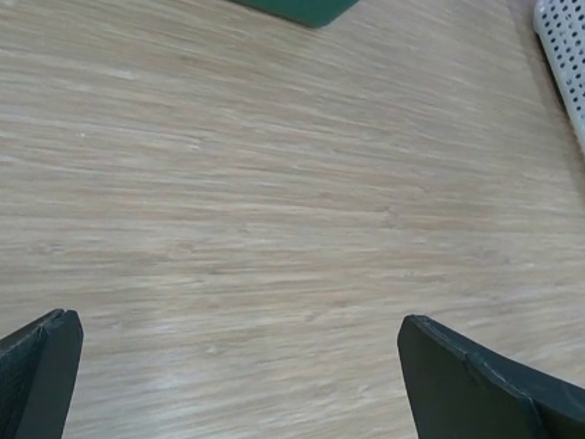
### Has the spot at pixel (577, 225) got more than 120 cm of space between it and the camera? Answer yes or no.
no

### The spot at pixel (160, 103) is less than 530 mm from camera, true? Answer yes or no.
yes

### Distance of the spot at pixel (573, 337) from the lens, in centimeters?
roughly 49.4 cm

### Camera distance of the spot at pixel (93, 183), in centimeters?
roughly 24.8 cm

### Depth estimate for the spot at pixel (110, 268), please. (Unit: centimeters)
roughly 23.9 cm

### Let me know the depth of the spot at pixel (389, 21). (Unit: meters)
roughly 0.480 m

